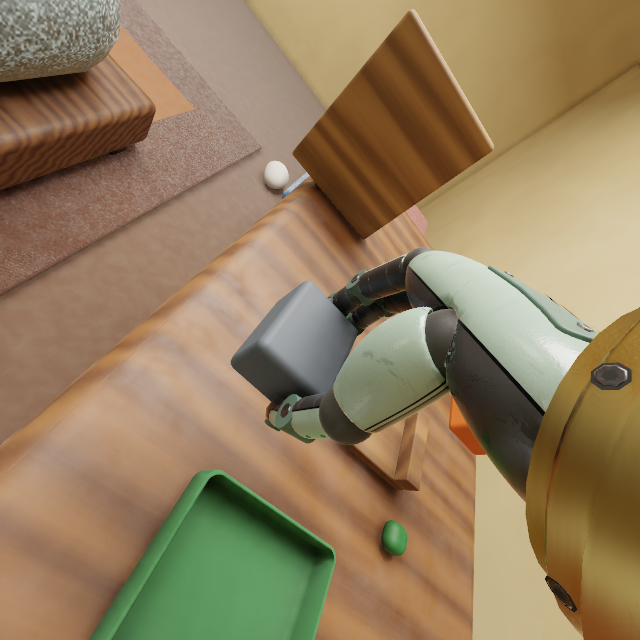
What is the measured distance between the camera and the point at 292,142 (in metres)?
2.050

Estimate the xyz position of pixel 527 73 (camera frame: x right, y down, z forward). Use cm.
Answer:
(136.0, -161.6, 199.7)

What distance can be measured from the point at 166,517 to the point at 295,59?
310.5 cm

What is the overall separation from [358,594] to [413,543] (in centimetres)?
10.2

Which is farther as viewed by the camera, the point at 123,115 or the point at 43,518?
the point at 123,115

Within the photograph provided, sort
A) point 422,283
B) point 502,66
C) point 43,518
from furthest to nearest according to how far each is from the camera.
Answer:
1. point 502,66
2. point 43,518
3. point 422,283

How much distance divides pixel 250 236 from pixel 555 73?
2.686 meters

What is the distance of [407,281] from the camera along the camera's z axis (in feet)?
0.339

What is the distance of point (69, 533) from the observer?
0.183 metres

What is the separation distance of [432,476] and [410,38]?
1.789 ft

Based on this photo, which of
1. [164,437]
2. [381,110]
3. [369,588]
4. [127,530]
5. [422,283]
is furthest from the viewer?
[381,110]

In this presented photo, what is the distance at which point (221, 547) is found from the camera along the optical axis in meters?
0.229

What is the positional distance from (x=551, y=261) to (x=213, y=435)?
1343mm

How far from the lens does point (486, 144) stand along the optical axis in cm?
37.6

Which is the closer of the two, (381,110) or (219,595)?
(219,595)

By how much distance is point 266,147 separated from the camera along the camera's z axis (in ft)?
6.049

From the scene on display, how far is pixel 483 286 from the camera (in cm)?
7.5

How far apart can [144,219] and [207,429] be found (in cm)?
119.7

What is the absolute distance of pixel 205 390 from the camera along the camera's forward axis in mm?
264

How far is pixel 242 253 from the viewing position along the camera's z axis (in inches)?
13.67

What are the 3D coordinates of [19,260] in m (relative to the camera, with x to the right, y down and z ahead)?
(-0.855, -0.169, 0.867)

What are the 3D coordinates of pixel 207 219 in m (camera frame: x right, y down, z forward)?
(-0.508, -0.454, 1.376)
